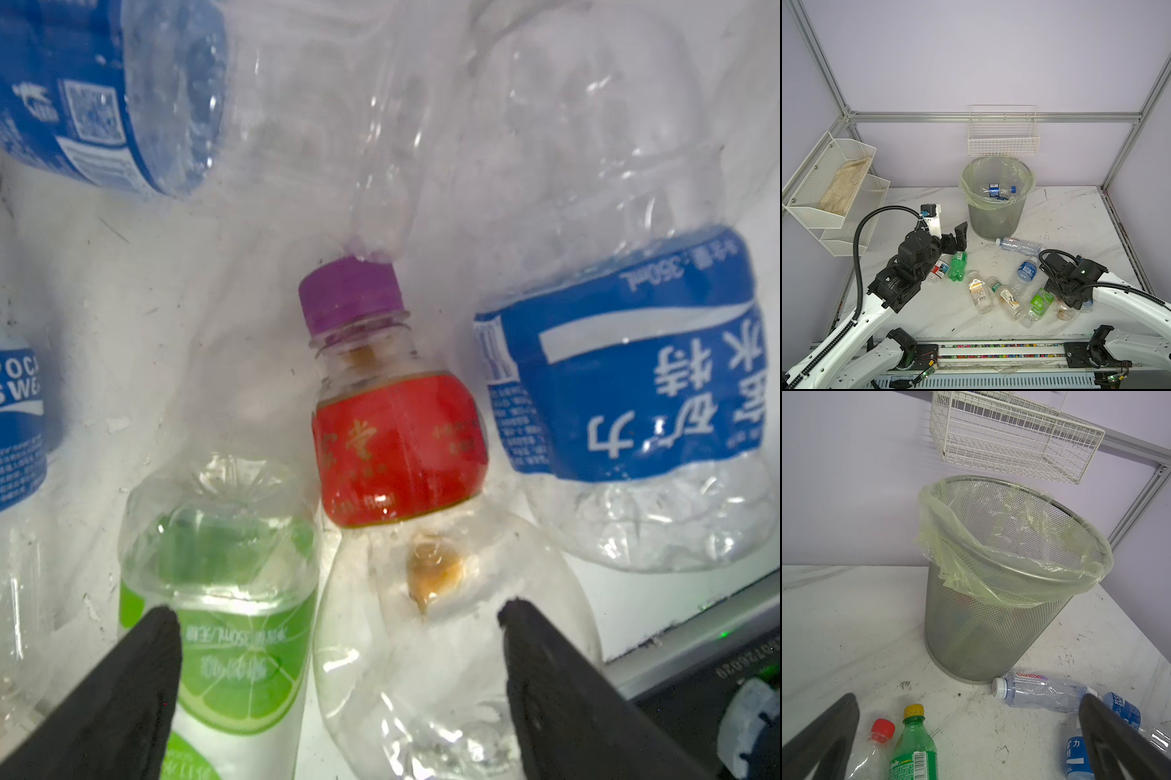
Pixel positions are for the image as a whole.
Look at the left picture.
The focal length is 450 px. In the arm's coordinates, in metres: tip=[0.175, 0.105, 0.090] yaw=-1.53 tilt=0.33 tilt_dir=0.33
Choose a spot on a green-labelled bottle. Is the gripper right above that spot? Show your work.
Green-labelled bottle: at (238, 646)
Going straight down, the gripper lands at: (344, 543)
Error right in the image ~ -0.028 m
Error up in the image ~ -0.023 m
Image right, in the arm's axes = (cos(yaw), sin(yaw)) = (cos(-1.53), sin(-1.53)) = (0.041, -0.999)
Image up, in the arm's axes = (-sin(yaw), cos(yaw)) = (0.999, 0.041)
Move = error right * image right + error up * image up = -0.028 * (0.041, -0.999) + (-0.023) * (0.999, 0.041) = (-0.024, 0.027) m
Target = tip + move = (0.175, 0.105) + (-0.024, 0.027) = (0.151, 0.132) m
Length of the move = sqrt((-0.024)**2 + 0.027**2) = 0.036 m
Lined up (within 0.02 m)? 0.036 >= 0.02, so no
